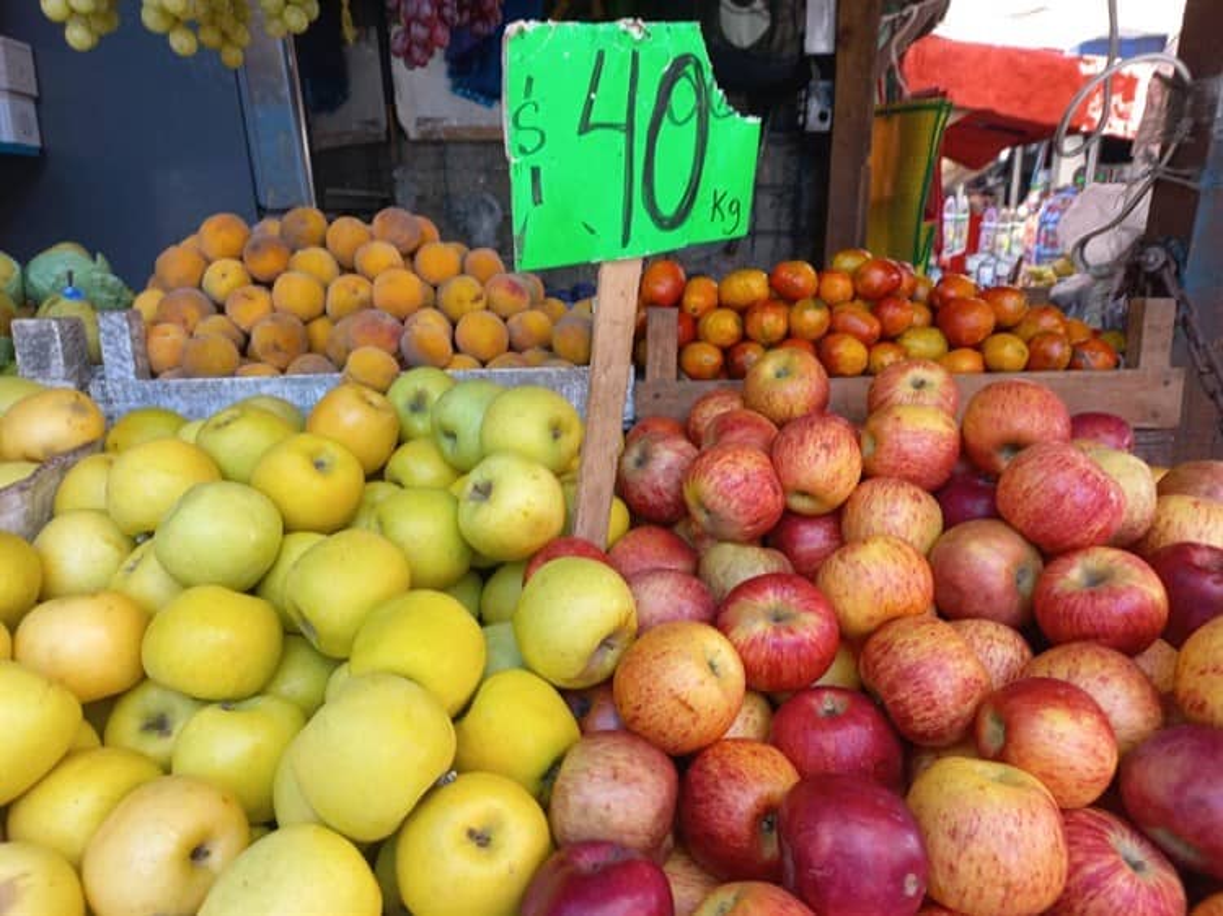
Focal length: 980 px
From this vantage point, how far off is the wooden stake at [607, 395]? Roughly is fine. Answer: roughly 60 cm
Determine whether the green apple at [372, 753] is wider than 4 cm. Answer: yep
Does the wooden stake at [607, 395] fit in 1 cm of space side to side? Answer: nope
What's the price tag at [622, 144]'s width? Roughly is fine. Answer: roughly 17 cm
